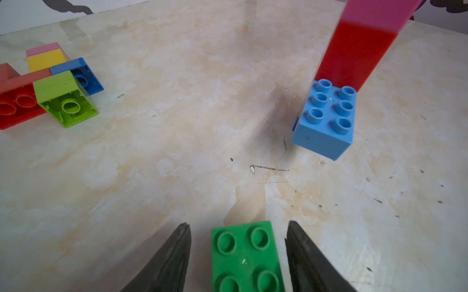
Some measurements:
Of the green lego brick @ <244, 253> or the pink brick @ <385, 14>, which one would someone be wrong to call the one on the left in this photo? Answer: the pink brick
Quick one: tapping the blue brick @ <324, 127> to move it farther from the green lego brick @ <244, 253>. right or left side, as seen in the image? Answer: left
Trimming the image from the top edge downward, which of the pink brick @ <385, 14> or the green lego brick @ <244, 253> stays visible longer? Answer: the green lego brick
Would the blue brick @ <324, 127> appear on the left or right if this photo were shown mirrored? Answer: left
